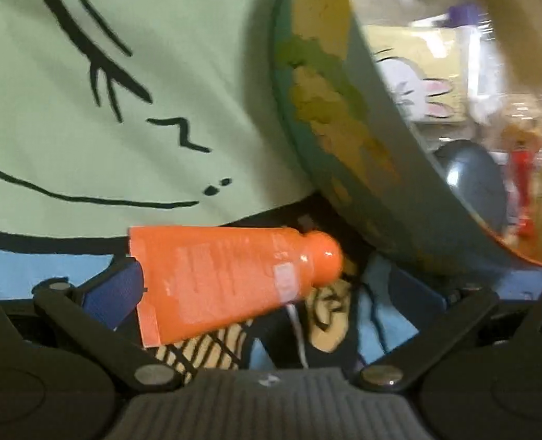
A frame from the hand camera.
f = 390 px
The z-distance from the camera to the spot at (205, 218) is 0.185 metres.
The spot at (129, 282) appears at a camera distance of 0.130 metres.
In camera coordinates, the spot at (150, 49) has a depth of 0.173 metres.
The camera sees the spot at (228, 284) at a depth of 0.169 metres.
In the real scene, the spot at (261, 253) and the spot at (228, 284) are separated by 0.020 metres, point to point.
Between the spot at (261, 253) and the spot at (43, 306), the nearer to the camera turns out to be the spot at (43, 306).
